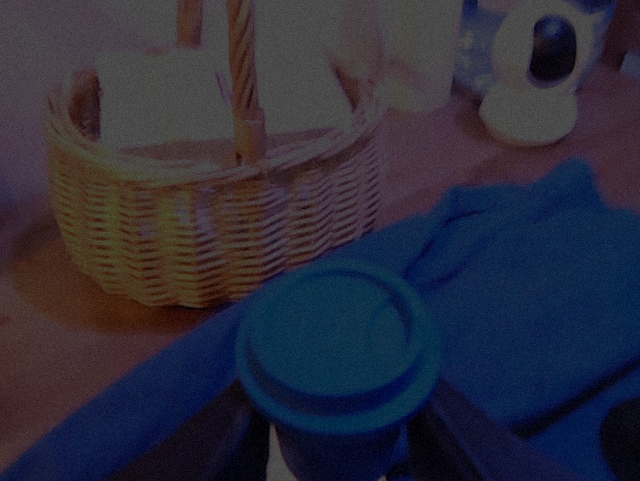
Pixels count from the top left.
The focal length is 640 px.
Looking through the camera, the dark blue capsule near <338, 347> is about 9.8 cm away.
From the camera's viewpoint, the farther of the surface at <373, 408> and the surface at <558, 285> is the surface at <558, 285>.
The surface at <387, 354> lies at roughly 9.7 cm from the camera.
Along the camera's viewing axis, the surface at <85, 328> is 41.0 cm out.
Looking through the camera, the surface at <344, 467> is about 10.8 cm away.
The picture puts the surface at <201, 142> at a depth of 36.4 cm.
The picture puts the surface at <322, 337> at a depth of 10.0 cm.
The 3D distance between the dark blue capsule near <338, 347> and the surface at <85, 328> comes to 35.0 cm.
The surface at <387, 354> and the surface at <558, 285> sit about 30.6 cm from each other.
